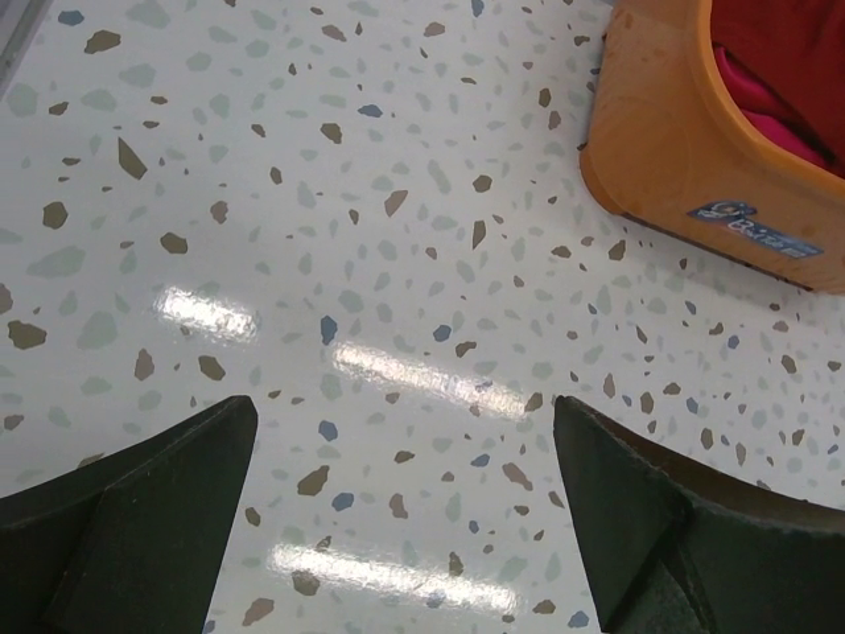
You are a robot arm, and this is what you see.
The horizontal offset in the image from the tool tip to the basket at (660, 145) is 175 mm to the right.
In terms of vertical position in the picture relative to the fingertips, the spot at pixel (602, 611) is further down.
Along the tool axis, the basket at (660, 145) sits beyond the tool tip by 256 mm.
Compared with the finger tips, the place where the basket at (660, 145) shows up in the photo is higher.
